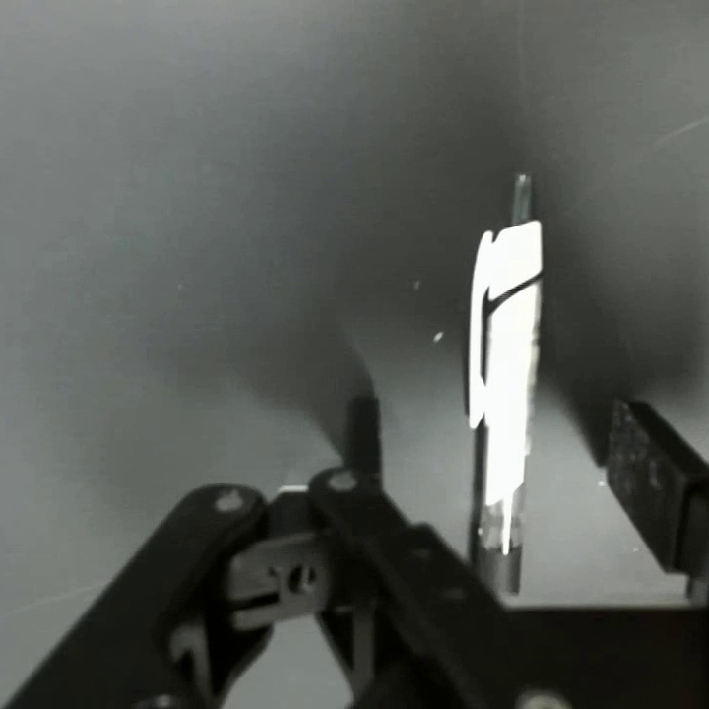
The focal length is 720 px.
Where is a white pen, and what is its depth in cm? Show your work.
Pixel: (509, 252)
Endpoints: (469, 381), (534, 385)
Size in the image = sqrt((534 - 469)^2 + (385 - 381)^2) = 65 px
Actual size: about 1.5 cm
Depth = focal length * actual size / size in the image = 720 * 1.5 / 65 = 16.6 cm
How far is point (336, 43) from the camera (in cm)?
14.6
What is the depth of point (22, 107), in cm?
14.9
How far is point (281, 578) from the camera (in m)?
0.12
